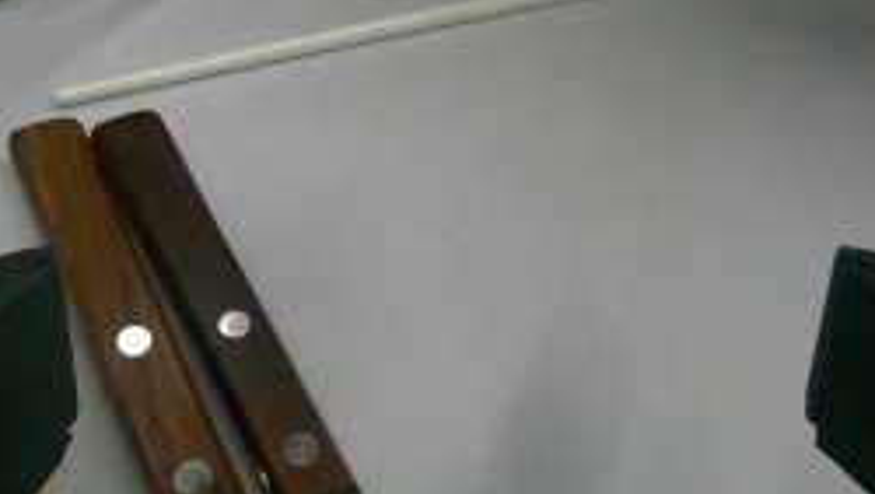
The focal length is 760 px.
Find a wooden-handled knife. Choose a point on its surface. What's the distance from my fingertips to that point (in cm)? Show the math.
Where the fingertips would meet: pixel (436, 271), depth: about 11.4 cm
Wooden-handled knife: pixel (281, 422), depth: about 12.9 cm
Ahead = object depth - fingertip depth = 12.9 - 11.4 = 1.5 cm
Right of the fingertips: about -2.5 cm
Down from the fingertips: about 2.7 cm
Distance = sqrt(ahead^2 + right^2 + down^2) = sqrt(1.5^2 + (-2.5)^2 + 2.7^2) = 4.0 cm
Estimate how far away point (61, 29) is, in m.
0.202
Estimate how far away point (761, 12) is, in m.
0.259
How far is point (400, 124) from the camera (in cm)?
19.6
